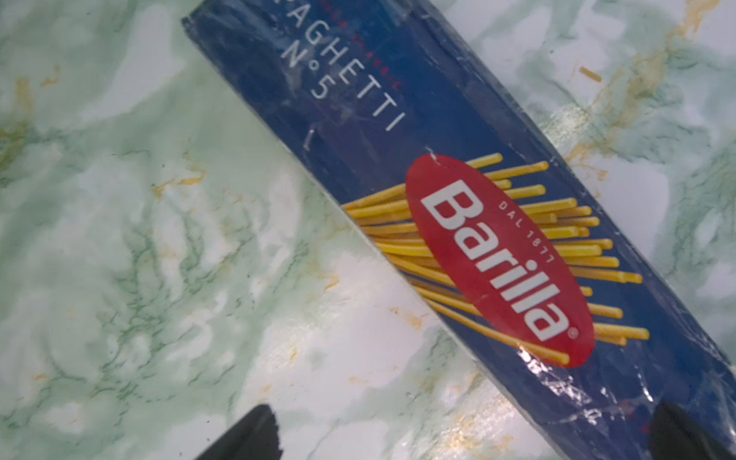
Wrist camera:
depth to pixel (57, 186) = 21.9 centimetres
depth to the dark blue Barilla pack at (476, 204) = 11.9 centimetres
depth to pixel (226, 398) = 20.9 centimetres
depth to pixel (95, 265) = 22.0 centimetres
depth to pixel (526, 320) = 11.7 centimetres
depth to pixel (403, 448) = 18.5 centimetres
